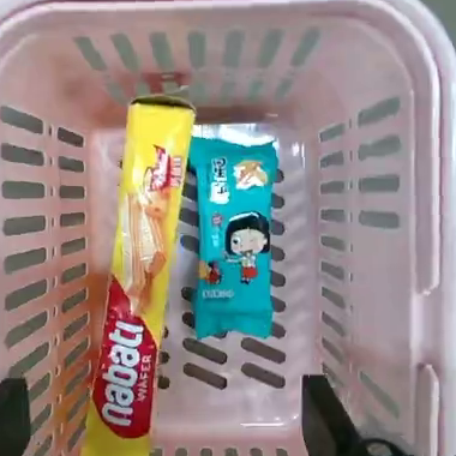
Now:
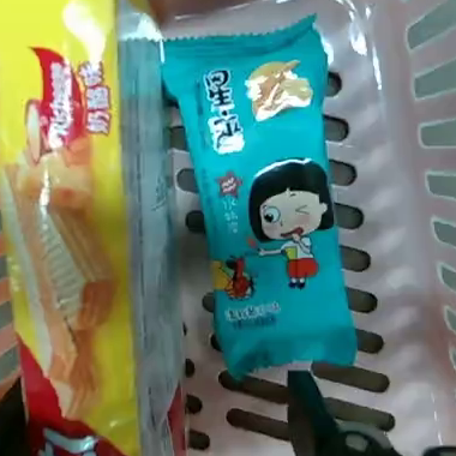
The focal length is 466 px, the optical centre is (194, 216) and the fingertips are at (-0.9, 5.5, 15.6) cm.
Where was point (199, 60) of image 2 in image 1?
[211, 151]
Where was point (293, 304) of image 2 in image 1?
[241, 292]
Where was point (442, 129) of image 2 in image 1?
[328, 212]
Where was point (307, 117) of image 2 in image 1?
[263, 192]
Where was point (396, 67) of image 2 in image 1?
[313, 175]
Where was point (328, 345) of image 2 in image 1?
[256, 321]
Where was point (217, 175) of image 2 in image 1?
[211, 213]
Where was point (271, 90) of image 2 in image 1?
[246, 174]
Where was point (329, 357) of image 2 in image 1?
[255, 330]
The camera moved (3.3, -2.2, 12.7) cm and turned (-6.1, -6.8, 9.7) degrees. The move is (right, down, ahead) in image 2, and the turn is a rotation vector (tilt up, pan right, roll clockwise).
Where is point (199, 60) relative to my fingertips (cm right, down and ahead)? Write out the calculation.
In image 1: (211, 151)
Lens distortion: small
Without the rotation = (211, 151) rotated by (6.1, 6.8, -9.7) degrees = (252, 92)
Disparity in x = 252 - 199 = 53 px
Pixels from centre = 252 - 194 = 58 px
Depth = (focal length × move right - pixels from centre × move ahead) / disparity = (466 × 3.3 - 58 × 12.7) / 53 = (1537.8 - 736.6) / 53 = 801.2 / 53 = 15.1 cm
Right of the camera = (x - centre x) × depth / focal length = (199 - 194) × 15.1 / 466 = 0.2 cm
Down from the camera = (y - centre y) × depth / focal length = (60 - 216) × 15.1 / 466 = -5.1 cm
From the fingertips = (right, down, depth) - fingertips = (0.2, -5.1, 15.1) - (-0.9, 5.5, 15.6) = (1.1, -10.6, -0.5) cm
Is that point where the fingertips would close? no
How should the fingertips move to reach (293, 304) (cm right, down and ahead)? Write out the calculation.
In image 1: (241, 292)
Lens distortion: small
Without the rotation = (241, 292) rotated by (6.1, 6.8, -9.7) degrees = (305, 229)
Disparity in y = 229 - 304 = -75 px
Pixels from centre = 229 - 216 = 13 px
Depth = (focal length × move down - pixels from centre × move ahead) / disparity = (466 × (-2.2) - 13 × 12.7) / (-75) = (-1025.2 - 165.1) / (-75) = -1190.3 / (-75) = 15.9 cm
Right of the camera = (x - centre x) × depth / focal length = (293 - 194) × 15.9 / 466 = 3.4 cm
Down from the camera = (y - centre y) × depth / focal length = (304 - 216) × 15.9 / 466 = 3.0 cm
From the fingertips = (right, down, depth) - fingertips = (3.4, 3.0, 15.9) - (-0.9, 5.5, 15.6) = (4.3, -2.5, 0.3) cm
Is that point where the fingertips would close? no
